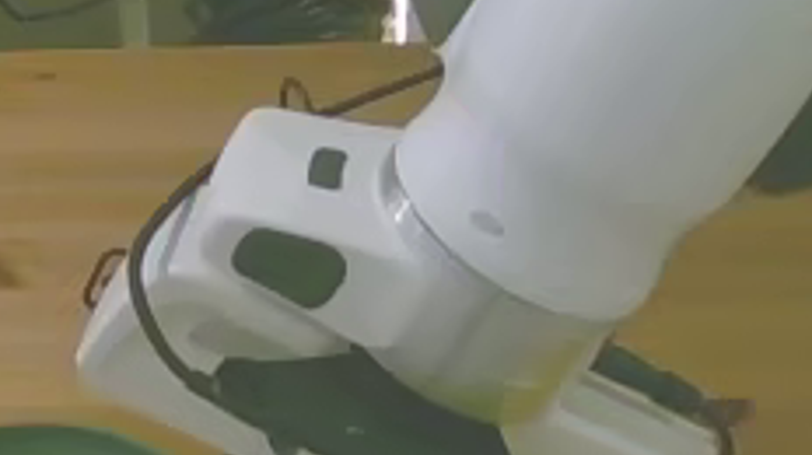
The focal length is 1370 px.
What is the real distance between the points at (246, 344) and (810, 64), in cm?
18.9
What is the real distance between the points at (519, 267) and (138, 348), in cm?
13.2
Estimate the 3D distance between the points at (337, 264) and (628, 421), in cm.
11.7
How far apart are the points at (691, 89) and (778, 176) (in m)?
0.138
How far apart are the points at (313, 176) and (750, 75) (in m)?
0.131
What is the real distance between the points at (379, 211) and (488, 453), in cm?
9.9
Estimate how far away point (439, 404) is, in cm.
41.2
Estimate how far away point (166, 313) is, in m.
0.425
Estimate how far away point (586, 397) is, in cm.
43.3
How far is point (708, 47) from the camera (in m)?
0.328
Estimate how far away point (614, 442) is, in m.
0.427
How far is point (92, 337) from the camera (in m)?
0.434
